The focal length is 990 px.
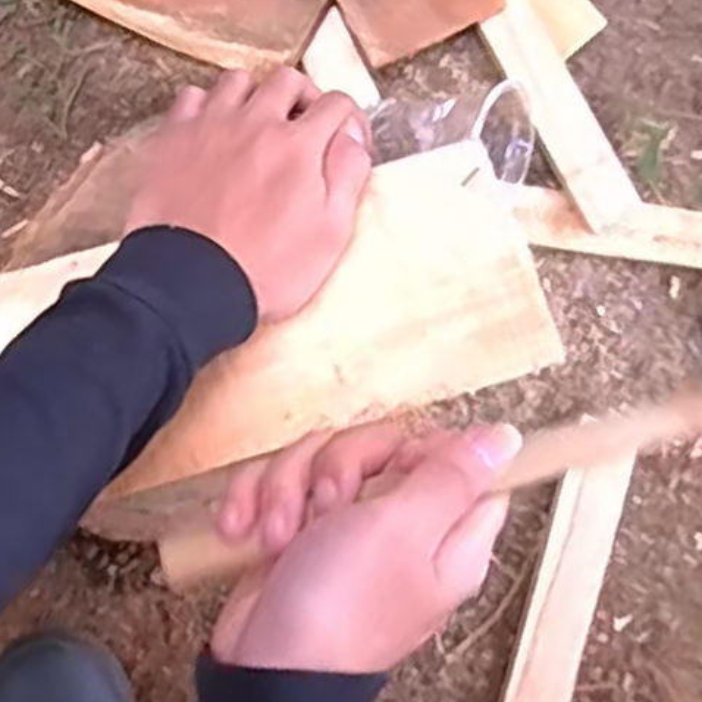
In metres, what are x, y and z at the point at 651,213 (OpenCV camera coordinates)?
(0.193, -0.093, 0.680)

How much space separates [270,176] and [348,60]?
0.772 feet

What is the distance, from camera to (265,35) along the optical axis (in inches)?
23.99

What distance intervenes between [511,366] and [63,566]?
29.2 cm

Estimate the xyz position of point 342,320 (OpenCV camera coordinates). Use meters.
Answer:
(-0.005, -0.014, 0.449)

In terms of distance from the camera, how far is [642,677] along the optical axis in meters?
0.662

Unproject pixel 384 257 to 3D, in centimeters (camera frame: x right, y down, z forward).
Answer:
(1.4, -4.3, 45.1)

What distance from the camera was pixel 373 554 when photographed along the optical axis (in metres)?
0.333

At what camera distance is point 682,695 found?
66.7 centimetres

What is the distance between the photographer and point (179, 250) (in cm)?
40.0

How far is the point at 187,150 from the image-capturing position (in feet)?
1.432

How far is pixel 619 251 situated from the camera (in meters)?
0.679

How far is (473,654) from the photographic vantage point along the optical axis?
636mm

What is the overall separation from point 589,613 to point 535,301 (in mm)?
262

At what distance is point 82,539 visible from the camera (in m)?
0.582

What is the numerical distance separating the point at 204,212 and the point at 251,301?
44 mm

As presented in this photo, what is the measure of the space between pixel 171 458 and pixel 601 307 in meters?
0.345
